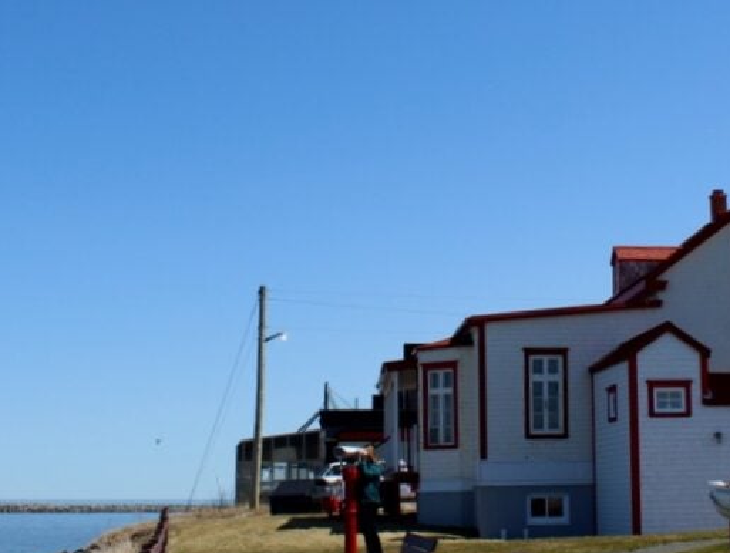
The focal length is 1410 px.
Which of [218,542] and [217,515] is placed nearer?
[218,542]

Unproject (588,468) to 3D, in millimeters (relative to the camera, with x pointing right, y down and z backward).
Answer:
(5226, 4478, -33211)

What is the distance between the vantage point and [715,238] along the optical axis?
33.7 metres

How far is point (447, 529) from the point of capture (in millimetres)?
33676

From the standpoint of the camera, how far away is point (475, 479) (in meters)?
33.2

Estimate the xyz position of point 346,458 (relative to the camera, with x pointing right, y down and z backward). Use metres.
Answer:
(-0.28, 2.81, -22.13)

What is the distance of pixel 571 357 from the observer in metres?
33.6

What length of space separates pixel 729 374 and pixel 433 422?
23.8 feet

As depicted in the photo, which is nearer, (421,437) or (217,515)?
(421,437)

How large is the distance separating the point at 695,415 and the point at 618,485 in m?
2.38

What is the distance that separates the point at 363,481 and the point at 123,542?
21.4 metres

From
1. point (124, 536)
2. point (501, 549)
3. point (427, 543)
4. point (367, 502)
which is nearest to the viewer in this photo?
point (427, 543)

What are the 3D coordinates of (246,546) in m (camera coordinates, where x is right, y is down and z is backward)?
(-2.45, 5.62, -30.08)

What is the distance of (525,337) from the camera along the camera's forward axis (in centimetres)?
3356

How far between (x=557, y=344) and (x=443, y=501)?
4701mm

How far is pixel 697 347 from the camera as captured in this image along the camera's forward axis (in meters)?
30.4

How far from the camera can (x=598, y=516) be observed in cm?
3275

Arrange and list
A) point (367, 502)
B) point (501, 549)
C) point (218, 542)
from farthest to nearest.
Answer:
point (218, 542), point (501, 549), point (367, 502)

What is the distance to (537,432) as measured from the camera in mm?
33360

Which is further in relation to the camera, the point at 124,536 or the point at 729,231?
the point at 124,536

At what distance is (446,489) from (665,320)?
665cm

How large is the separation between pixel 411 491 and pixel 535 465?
40.8 feet

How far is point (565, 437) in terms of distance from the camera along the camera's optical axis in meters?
33.4
